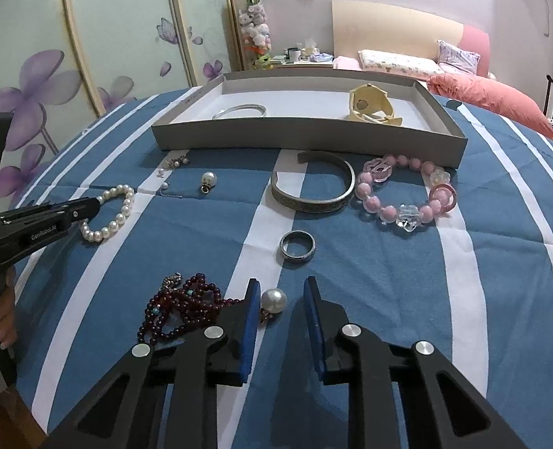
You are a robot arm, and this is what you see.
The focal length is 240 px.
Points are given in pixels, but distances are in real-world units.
**Compute the norm of the vector from pixel column 131, row 305 to pixel column 286, row 42. Tell me briefly.**
233 cm or so.

**Compute the norm of the vector from pixel column 182, row 41 to pixel column 364, row 78. Tell me briefly.**
146 cm or so.

**Compute the norm of the vector from pixel column 322, row 356 to pixel column 95, row 100. Tell me briefly.**
113 cm or so.

**Which is closer to where the photo was taken from, pixel column 131, row 305 or pixel column 95, row 100? Tell me briefly.**
pixel column 131, row 305

**Say the depth of pixel column 286, row 42. Tell me briefly.**
It's roughly 174 cm from the lens.

**what is distance of pixel column 322, row 356 to the camera
Tell me briefly.**
7 cm.

